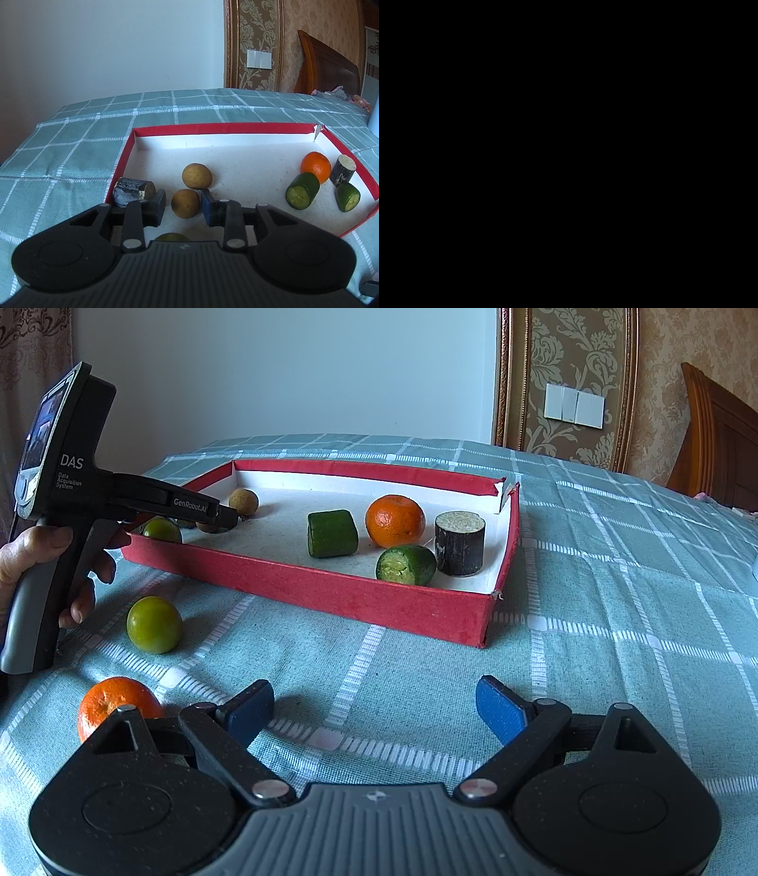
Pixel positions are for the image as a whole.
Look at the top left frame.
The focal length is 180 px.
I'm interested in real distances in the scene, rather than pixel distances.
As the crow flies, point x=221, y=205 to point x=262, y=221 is 30 mm.
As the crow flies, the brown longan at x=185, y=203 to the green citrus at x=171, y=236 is 38 mm.
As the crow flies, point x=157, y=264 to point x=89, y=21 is 776 mm.
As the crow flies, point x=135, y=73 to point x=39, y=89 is 436 mm.
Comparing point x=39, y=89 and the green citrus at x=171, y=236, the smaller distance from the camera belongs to the green citrus at x=171, y=236.
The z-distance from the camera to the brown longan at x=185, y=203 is 144 mm.
